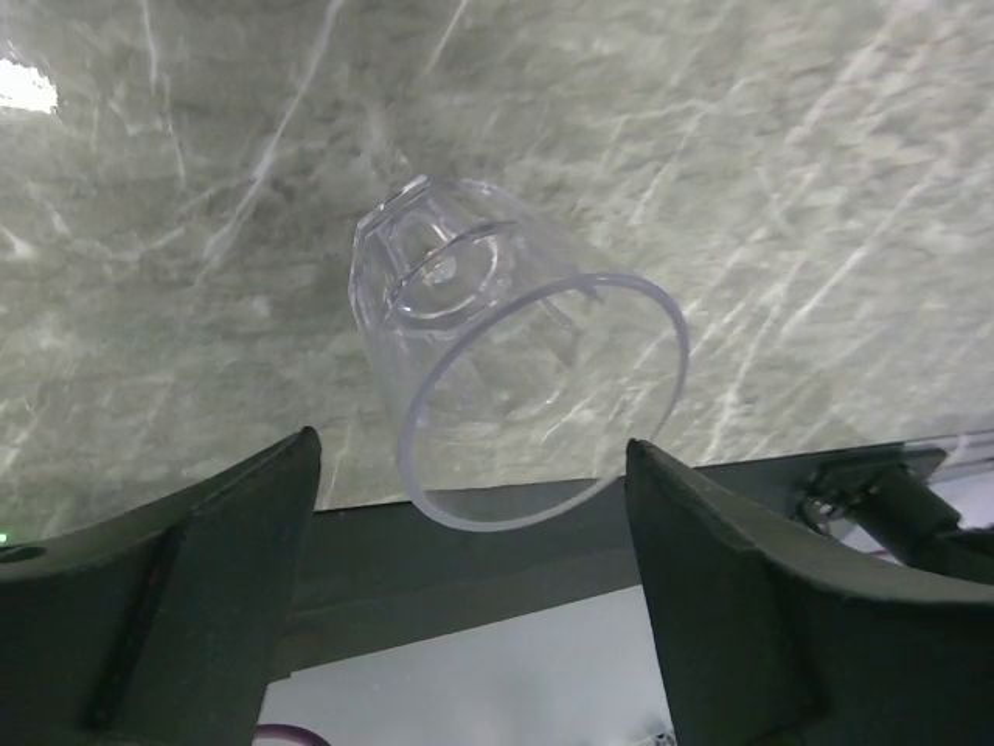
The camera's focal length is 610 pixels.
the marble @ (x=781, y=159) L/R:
right
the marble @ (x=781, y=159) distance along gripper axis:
15.9 centimeters
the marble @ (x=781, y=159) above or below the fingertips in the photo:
above
